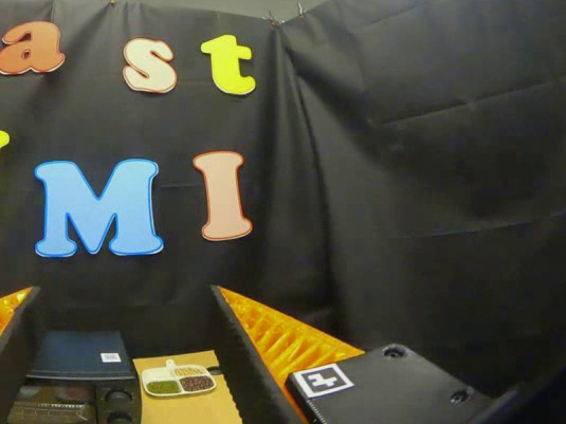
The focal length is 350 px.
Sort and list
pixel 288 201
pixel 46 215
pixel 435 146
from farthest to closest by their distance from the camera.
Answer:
pixel 288 201
pixel 435 146
pixel 46 215

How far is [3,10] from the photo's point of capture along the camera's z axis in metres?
0.771

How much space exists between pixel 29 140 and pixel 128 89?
394 millimetres

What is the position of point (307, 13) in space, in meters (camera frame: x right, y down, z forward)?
(0.197, -0.976, 1.333)

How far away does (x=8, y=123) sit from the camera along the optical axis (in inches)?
29.63

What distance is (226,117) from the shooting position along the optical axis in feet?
3.850

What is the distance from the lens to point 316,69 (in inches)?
49.41

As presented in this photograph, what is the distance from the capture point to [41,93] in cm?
82.5

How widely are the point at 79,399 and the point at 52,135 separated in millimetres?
852

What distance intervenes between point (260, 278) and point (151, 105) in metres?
0.749

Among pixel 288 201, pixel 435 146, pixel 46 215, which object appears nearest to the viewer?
pixel 46 215

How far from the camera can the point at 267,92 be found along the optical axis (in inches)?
51.39

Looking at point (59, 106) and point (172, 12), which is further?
point (172, 12)

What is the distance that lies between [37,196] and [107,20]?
85.7cm

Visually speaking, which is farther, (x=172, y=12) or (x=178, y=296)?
(x=172, y=12)

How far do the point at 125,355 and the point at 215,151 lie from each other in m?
0.808

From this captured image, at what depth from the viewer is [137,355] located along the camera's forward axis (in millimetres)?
872

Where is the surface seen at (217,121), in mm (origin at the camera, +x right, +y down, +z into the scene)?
(-218, -359, 1148)

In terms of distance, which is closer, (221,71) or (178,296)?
(178,296)

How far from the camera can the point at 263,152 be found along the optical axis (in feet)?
3.996

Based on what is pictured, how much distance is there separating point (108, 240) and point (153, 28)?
3.194 feet

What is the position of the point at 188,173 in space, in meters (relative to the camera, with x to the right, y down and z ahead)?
(-0.293, -0.136, 1.048)

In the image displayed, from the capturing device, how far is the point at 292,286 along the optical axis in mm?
1113
